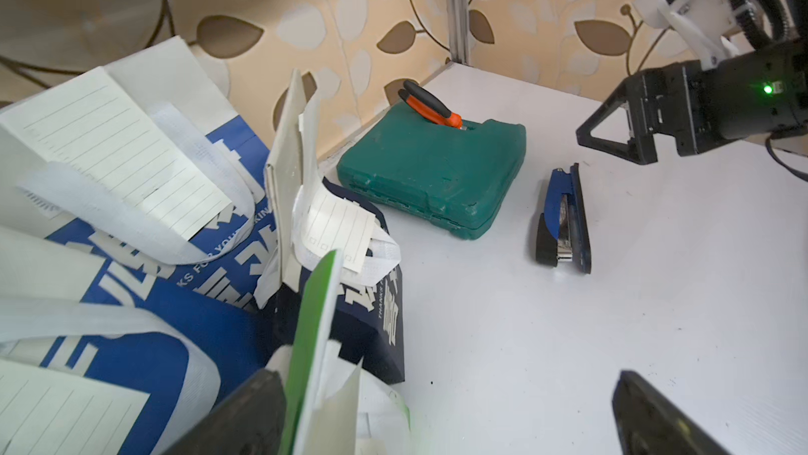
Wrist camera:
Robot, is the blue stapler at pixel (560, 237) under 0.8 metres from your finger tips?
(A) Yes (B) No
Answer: (A) Yes
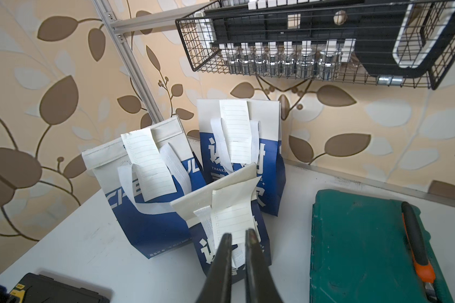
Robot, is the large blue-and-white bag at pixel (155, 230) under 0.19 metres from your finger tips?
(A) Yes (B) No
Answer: (B) No
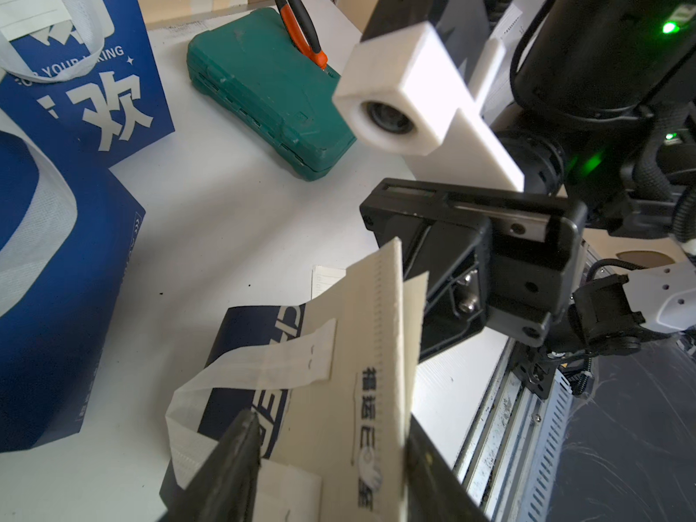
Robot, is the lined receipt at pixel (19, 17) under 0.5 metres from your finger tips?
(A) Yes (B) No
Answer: (A) Yes
